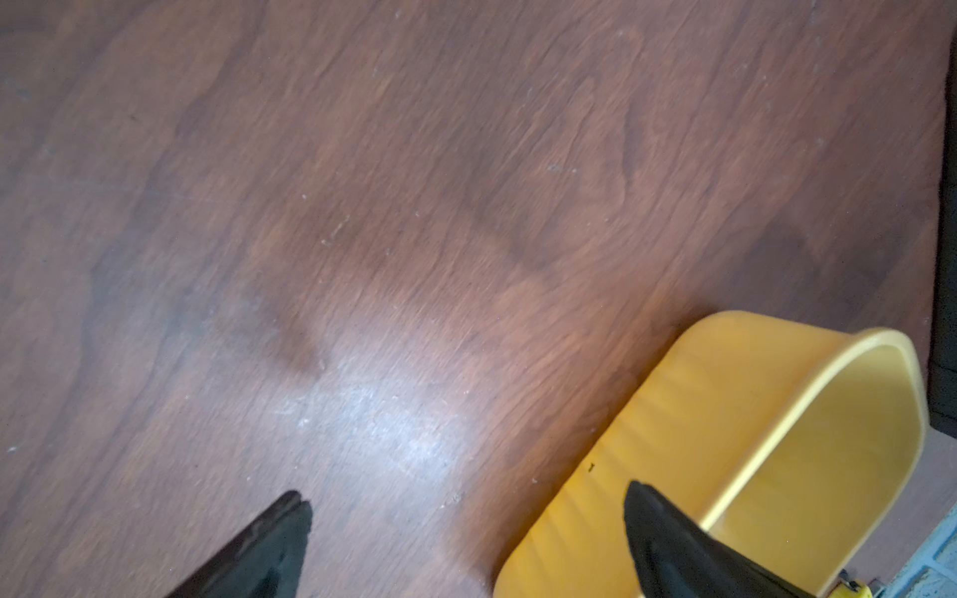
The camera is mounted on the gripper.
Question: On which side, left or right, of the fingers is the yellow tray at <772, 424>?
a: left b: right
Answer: b

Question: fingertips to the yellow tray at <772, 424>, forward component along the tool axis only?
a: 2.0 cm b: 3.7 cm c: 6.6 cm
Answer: b

